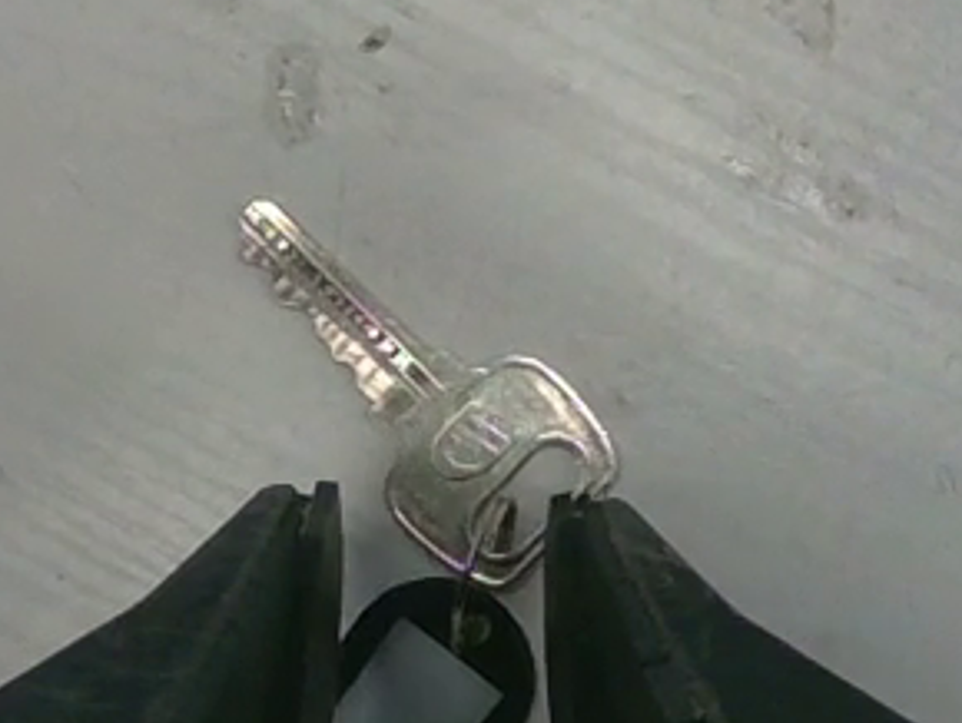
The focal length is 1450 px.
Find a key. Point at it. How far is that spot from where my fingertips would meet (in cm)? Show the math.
Where the fingertips would meet: pixel (438, 519), depth ≈ 14.9 cm
Key: pixel (472, 419), depth ≈ 16.5 cm
Ahead = object depth - fingertip depth = 16.5 - 14.9 = 1.6 cm
Right of the fingertips ≈ 0.4 cm
Down from the fingertips ≈ -0.9 cm
Straight-line distance = sqrt(ahead^2 + right^2 + down^2) = sqrt(1.6^2 + 0.4^2 + (-0.9)^2) = 1.9 cm
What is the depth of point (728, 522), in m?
0.161
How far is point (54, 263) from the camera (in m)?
0.174
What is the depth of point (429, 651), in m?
0.164
